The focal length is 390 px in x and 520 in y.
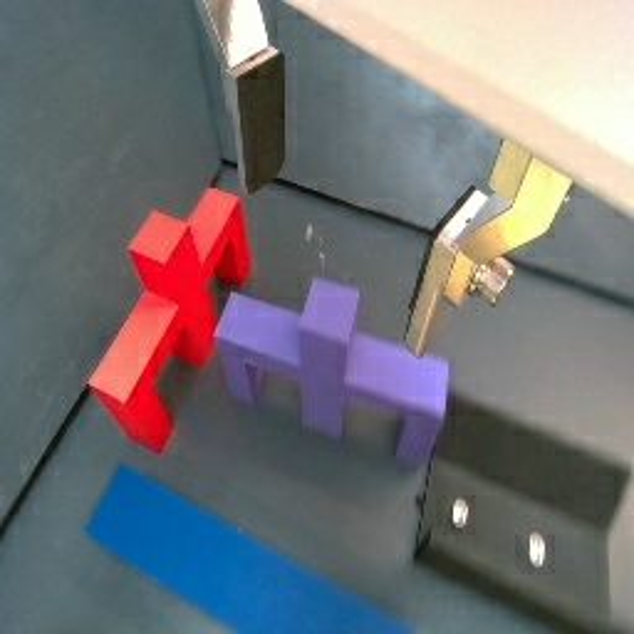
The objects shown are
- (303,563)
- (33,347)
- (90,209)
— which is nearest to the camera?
(303,563)

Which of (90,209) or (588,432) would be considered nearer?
(588,432)

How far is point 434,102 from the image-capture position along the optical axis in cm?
36.8

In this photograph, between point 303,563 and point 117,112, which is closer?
point 303,563

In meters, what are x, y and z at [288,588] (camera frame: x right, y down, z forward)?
(-0.012, 0.116, 0.222)

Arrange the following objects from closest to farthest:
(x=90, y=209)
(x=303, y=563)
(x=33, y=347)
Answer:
(x=303, y=563), (x=33, y=347), (x=90, y=209)

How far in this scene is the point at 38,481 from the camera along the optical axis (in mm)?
287

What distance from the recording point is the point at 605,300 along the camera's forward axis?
353 mm

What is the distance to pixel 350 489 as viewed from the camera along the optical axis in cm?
28.2

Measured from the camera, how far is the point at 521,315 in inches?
13.70

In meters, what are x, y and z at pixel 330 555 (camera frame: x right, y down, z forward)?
(0.014, 0.121, 0.263)

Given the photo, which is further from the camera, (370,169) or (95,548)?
(370,169)

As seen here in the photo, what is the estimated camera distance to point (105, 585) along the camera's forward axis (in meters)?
0.256

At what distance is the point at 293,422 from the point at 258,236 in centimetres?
15.9

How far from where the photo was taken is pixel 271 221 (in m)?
0.406

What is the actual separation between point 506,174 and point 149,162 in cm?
35.5

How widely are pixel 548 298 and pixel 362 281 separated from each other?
0.563ft

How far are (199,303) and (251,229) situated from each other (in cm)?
12.1

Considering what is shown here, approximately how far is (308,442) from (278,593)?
0.093 meters

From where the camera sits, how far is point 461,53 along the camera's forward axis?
2.39 inches

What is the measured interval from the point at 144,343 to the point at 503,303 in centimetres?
30.5

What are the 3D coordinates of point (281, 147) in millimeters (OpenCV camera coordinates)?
(-11, -52, 155)

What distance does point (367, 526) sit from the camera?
27.1 cm
